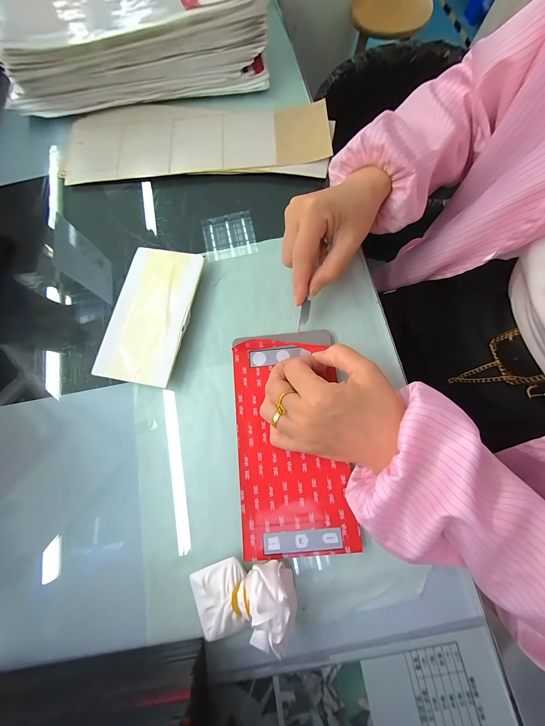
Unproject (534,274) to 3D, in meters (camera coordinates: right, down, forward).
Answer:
(0.214, -0.072, 0.203)

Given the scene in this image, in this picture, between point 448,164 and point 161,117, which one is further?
point 161,117

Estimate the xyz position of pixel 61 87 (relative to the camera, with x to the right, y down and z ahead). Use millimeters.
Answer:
(-264, -345, 312)

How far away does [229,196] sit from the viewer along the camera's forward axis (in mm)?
305

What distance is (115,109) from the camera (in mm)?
338

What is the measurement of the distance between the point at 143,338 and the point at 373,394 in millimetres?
223

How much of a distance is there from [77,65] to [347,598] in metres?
0.622

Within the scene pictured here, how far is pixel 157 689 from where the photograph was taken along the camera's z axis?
0.539ft

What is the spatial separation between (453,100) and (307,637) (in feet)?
1.677

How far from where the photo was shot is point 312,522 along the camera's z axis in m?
0.215

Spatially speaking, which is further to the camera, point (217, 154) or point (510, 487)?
point (217, 154)

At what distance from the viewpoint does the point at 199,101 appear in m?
0.336

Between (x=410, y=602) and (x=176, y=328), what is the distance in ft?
1.043

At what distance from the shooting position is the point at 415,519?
0.575 feet

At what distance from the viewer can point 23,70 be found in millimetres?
285

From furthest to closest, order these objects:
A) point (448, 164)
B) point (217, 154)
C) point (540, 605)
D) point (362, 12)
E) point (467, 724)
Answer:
1. point (362, 12)
2. point (217, 154)
3. point (448, 164)
4. point (467, 724)
5. point (540, 605)

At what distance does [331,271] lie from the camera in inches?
8.99

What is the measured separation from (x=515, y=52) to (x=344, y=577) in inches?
18.19

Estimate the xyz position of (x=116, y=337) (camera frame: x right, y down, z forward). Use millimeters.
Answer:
(-159, -26, 254)

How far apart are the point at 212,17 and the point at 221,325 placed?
13.96 inches

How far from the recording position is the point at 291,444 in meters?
0.215

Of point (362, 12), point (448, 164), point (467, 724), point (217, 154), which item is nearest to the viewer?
point (467, 724)

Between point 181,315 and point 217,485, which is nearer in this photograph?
point 217,485
